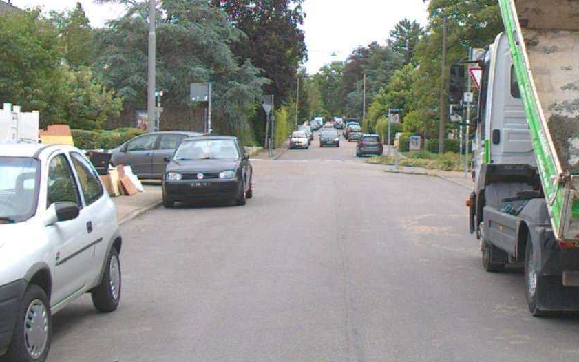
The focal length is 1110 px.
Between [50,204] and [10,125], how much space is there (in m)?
12.0

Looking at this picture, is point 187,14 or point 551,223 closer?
point 551,223

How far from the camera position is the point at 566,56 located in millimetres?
10027

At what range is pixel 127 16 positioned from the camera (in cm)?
7094

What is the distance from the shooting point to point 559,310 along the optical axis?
8.93 m

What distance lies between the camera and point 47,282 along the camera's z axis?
25.2 feet

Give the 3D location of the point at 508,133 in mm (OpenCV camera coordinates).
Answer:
(2420, -499, 12191)

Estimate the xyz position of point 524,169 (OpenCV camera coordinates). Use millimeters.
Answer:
(2595, -115, 12193)

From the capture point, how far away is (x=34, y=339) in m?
7.24

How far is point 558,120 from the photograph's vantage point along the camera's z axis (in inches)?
361

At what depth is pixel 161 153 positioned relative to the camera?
102ft

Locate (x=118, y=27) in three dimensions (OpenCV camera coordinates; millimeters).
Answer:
(-10625, -9153, 69678)

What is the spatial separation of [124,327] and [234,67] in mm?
67017

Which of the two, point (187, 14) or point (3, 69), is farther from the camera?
point (187, 14)

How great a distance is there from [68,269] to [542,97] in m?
3.84

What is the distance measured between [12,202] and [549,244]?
180 inches

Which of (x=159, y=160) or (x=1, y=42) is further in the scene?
(x=159, y=160)

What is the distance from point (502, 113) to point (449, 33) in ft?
212

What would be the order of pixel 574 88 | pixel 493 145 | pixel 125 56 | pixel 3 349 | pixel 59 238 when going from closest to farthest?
pixel 3 349 → pixel 59 238 → pixel 574 88 → pixel 493 145 → pixel 125 56

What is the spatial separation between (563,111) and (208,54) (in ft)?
208

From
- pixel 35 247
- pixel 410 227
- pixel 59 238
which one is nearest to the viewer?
pixel 35 247

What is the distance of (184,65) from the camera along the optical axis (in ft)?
232

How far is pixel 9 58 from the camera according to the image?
2154cm
